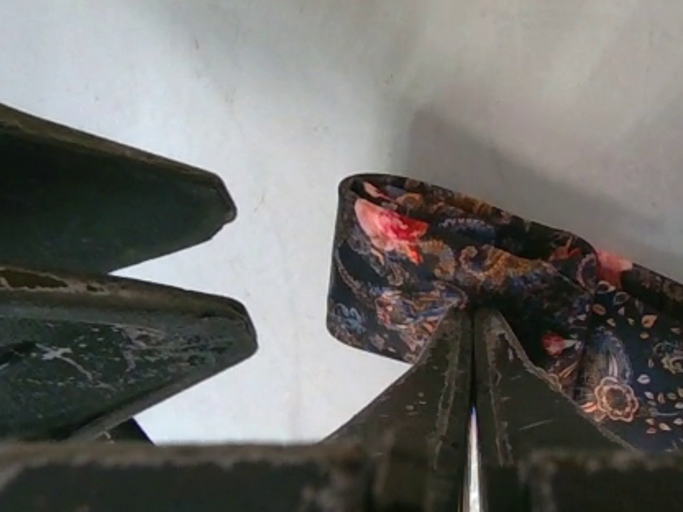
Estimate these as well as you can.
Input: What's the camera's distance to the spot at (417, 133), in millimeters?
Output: 167mm, roughly.
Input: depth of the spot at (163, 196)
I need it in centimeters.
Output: The spot at (163, 196) sits about 15.4cm away.
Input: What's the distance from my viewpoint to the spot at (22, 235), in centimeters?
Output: Estimated at 15.3cm.
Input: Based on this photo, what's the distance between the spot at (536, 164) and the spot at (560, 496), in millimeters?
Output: Around 121mm, point to point.
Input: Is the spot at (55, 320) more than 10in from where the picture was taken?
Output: no
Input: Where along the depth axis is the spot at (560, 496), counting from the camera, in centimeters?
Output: Estimated at 3.6cm.
